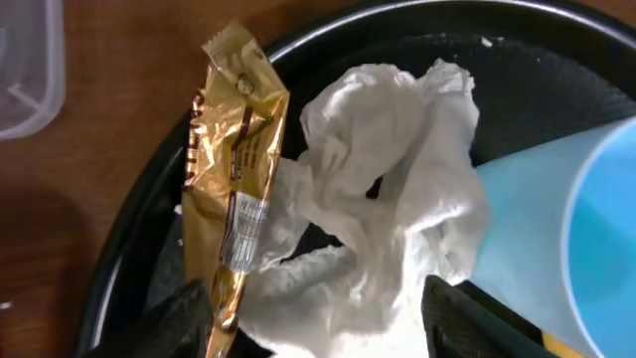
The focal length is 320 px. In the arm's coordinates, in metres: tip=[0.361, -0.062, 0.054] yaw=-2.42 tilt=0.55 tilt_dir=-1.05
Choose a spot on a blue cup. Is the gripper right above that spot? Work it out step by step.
Blue cup: at (555, 267)
Where the gripper would land: (303, 265)
Offset right in the picture ≈ 0.058 m
Offset up in the picture ≈ 0.012 m
Picture right, in the arm's axes = (cos(yaw), sin(yaw)) = (cos(-2.42), sin(-2.42)) = (-0.751, -0.661)
Picture up, in the arm's axes = (-sin(yaw), cos(yaw)) = (0.661, -0.751)
Move = offset right × picture right + offset up × picture up = 0.058 × (-0.751, -0.661) + 0.012 × (0.661, -0.751) = (-0.036, -0.047) m
Target = tip + move = (0.361, -0.062) + (-0.036, -0.047) = (0.325, -0.109) m
Length of the move = √((-0.036)² + (-0.047)²) = 0.059 m
Lined up (within 0.02 m)? 0.059 ≥ 0.02, so no
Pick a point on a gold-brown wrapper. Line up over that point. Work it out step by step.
Gold-brown wrapper: at (239, 104)
Where the gripper would land: (303, 265)
Offset right in the picture ≈ -0.026 m
Offset up in the picture ≈ 0.063 m
Picture right, in the arm's axes = (cos(yaw), sin(yaw)) = (cos(-2.42), sin(-2.42)) = (-0.751, -0.661)
Picture up, in the arm's axes = (-sin(yaw), cos(yaw)) = (0.661, -0.751)
Move = offset right × picture right + offset up × picture up = -0.026 × (-0.751, -0.661) + 0.063 × (0.661, -0.751) = (0.061, -0.030) m
Target = tip + move = (0.361, -0.062) + (0.061, -0.030) = (0.422, -0.092) m
Length of the move = √(0.061² + (-0.030)²) = 0.068 m
Lined up before moving (within 0.02 m)? 0.068 ≥ 0.02, so no
